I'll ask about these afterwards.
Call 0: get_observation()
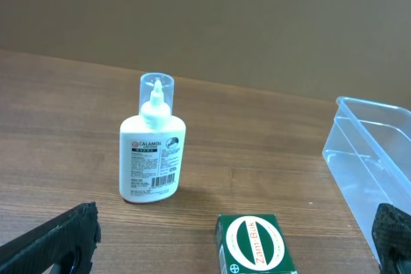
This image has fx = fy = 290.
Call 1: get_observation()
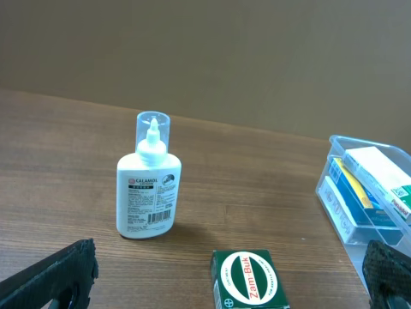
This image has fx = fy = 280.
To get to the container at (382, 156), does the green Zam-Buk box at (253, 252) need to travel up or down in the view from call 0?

up

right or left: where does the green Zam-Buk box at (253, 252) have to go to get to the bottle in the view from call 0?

left

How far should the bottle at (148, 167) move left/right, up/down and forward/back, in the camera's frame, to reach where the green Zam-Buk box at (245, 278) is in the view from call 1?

91 millimetres right; 105 millimetres down; 1 millimetre forward

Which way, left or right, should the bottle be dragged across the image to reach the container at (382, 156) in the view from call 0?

right

